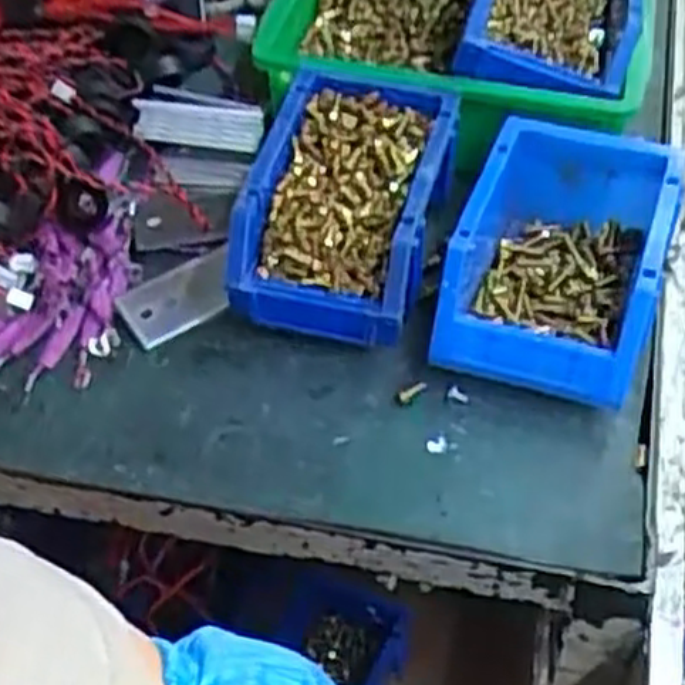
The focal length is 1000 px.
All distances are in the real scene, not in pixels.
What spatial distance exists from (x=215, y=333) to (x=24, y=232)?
0.431 feet

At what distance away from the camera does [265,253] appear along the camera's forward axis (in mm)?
562

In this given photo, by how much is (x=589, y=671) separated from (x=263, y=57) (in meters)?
0.412

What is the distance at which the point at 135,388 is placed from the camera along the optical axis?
570 mm

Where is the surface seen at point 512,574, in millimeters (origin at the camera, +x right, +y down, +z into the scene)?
(83, 114, 487)

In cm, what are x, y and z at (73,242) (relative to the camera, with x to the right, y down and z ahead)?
(-16.2, -6.0, 61.4)

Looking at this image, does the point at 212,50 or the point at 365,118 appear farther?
the point at 212,50

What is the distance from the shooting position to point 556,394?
20.81 inches

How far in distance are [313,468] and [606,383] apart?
0.159m

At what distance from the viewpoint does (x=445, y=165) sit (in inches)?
24.11

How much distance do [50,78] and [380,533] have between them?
0.382 metres

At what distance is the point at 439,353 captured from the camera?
0.538m

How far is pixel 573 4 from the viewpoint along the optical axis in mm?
720

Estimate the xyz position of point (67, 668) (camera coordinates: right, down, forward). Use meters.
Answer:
(-0.071, 0.084, 0.260)

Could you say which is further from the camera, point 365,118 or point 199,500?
point 365,118

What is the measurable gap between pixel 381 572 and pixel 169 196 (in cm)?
26.2

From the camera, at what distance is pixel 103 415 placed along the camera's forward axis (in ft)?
1.821

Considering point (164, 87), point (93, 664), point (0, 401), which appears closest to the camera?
point (93, 664)

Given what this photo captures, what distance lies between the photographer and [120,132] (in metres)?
0.665

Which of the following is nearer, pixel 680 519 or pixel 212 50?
pixel 680 519

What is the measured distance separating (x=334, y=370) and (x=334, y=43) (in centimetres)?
26.6

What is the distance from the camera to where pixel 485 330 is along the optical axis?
21.00 inches

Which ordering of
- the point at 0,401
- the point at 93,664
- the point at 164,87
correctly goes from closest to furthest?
the point at 93,664, the point at 0,401, the point at 164,87
